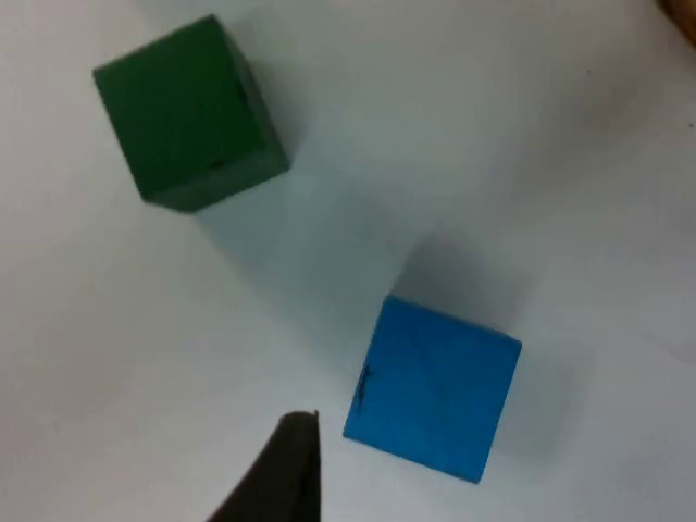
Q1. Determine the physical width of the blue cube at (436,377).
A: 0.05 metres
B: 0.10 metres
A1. A

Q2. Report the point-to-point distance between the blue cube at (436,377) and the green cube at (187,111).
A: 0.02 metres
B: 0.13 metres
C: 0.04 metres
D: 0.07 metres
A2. B

